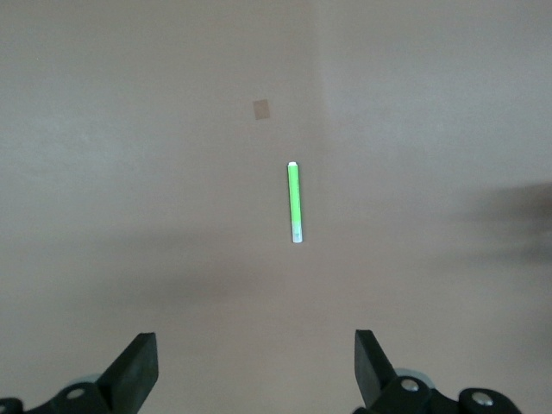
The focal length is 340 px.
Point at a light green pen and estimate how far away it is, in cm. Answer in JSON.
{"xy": [291, 167], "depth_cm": 54.1}
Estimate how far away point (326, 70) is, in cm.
52.8
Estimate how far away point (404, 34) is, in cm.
51.8
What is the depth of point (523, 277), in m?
0.562
